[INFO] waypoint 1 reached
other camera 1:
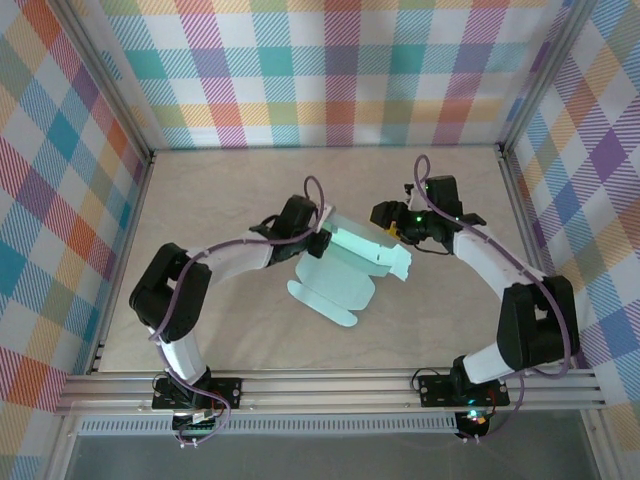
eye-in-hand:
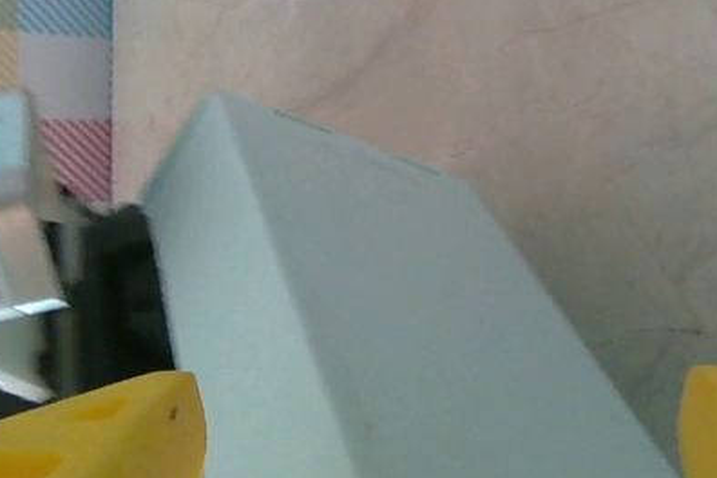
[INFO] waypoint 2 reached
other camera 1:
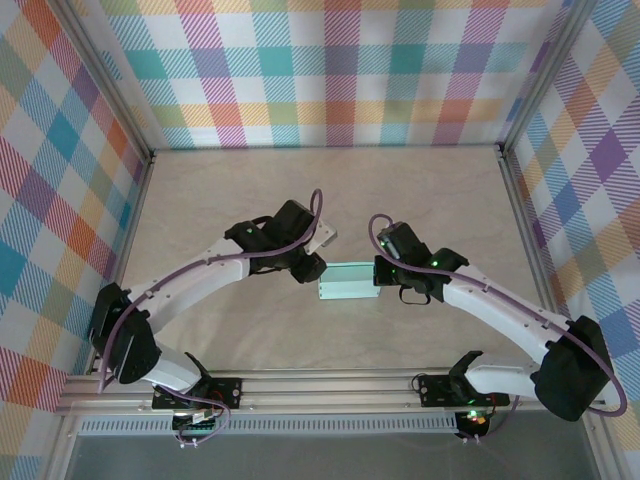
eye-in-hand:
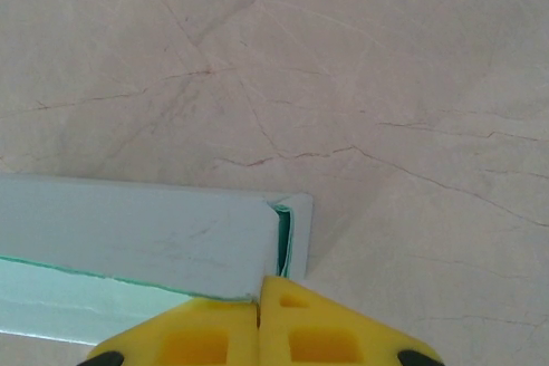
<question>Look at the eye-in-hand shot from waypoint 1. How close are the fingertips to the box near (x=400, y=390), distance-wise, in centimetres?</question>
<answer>4 centimetres</answer>
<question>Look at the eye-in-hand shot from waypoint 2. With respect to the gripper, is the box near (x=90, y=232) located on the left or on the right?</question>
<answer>left</answer>
